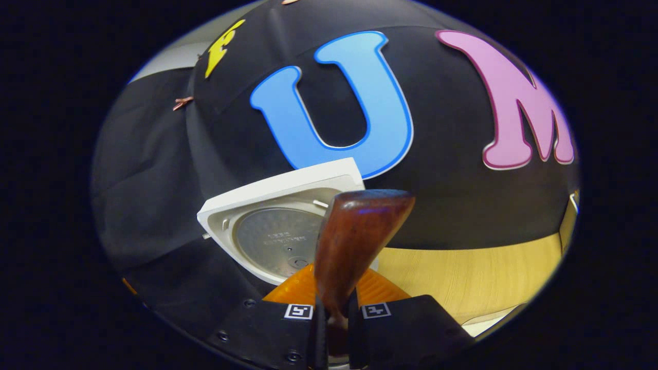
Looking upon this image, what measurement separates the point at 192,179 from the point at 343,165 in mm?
785

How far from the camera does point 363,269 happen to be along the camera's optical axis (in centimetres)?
7.2

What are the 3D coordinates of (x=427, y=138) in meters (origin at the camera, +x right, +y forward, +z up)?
(0.160, 0.225, 0.094)

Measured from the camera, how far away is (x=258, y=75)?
0.945 feet

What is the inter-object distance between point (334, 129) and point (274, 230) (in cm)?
22.2

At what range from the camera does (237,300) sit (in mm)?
444

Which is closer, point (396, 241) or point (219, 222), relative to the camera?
point (219, 222)

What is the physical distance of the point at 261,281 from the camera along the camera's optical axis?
1.903ft

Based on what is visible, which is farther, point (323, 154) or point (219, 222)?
point (323, 154)

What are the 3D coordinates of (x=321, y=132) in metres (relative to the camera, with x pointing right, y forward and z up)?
(-0.016, 0.301, 0.125)

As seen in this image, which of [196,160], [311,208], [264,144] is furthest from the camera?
[196,160]

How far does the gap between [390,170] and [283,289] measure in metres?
0.276

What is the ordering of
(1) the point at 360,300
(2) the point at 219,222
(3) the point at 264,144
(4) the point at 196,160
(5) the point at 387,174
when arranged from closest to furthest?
(1) the point at 360,300 → (2) the point at 219,222 → (5) the point at 387,174 → (3) the point at 264,144 → (4) the point at 196,160

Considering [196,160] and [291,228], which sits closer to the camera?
[291,228]

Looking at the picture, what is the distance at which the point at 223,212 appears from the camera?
181 millimetres

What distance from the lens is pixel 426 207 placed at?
0.325 meters

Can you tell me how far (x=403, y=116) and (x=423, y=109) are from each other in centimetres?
3.9

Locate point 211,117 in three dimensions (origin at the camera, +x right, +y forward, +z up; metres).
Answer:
(-0.398, 0.395, 0.274)

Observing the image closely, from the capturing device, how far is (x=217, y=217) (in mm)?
185

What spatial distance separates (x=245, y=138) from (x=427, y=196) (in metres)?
0.476

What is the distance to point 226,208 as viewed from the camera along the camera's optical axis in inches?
6.43

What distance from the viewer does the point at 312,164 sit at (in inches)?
13.67

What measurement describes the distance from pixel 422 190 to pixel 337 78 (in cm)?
29.0
